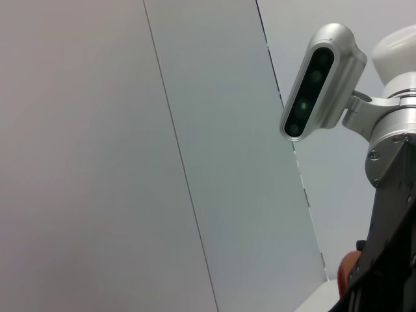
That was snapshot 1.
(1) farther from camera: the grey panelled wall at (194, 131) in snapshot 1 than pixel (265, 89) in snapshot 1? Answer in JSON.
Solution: {"estimate": false}
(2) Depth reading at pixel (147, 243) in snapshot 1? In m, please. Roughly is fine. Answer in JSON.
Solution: {"estimate_m": 0.50}
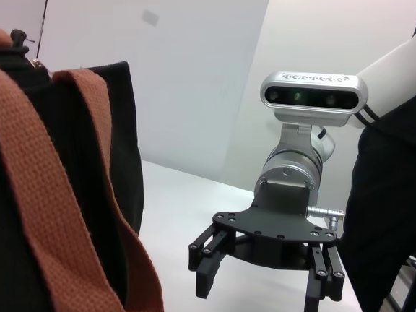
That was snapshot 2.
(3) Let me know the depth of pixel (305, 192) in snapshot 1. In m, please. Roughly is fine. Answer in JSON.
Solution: {"estimate_m": 0.85}
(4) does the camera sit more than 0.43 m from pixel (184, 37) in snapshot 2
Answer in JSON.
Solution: {"estimate": true}
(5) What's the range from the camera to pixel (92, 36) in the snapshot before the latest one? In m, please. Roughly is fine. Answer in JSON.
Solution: {"estimate_m": 0.50}
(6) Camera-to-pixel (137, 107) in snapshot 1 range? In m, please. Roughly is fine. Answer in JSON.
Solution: {"estimate_m": 0.53}
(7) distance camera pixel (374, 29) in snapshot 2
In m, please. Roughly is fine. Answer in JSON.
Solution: {"estimate_m": 1.56}
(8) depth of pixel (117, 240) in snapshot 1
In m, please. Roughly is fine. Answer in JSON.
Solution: {"estimate_m": 0.46}
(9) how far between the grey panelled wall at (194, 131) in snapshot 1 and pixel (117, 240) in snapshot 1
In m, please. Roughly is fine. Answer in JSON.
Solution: {"estimate_m": 0.22}
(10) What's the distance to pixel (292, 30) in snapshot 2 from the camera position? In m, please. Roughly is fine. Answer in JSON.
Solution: {"estimate_m": 1.54}
